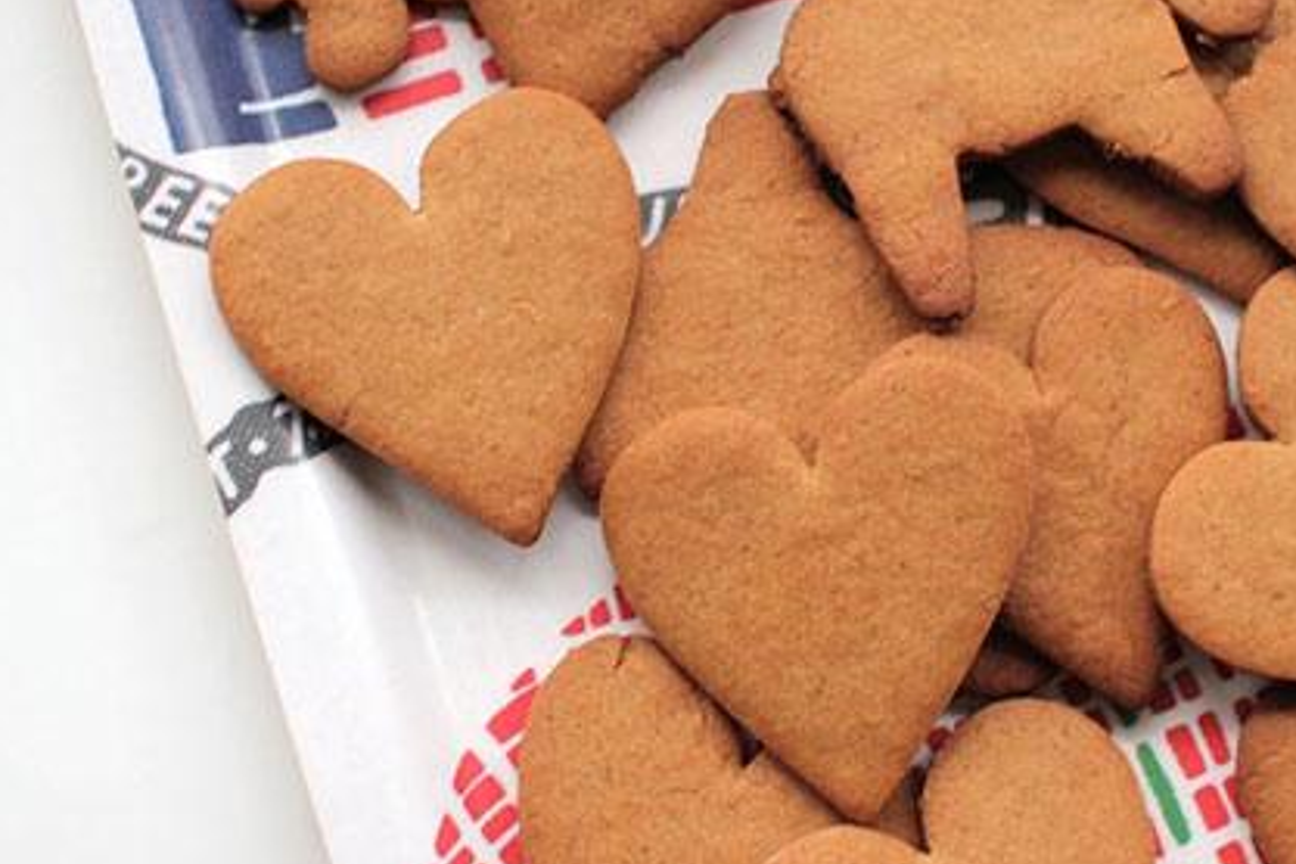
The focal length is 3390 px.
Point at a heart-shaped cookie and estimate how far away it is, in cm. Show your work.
Pixel: (831, 560)
Opposite edges: (694, 679), (1011, 408)
Size in pixels = sqrt((1011 - 694)^2 + (679 - 408)^2) = 417 px
Physical size ≈ 5.9 cm
Distance from the camera = focal length * physical size / size in pixels = 3390 * 5.9 / 417 = 48.0 cm
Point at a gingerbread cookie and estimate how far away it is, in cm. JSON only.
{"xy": [1030, 26], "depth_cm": 49.3}
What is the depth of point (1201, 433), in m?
0.490
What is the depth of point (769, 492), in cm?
47.7
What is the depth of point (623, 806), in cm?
47.7
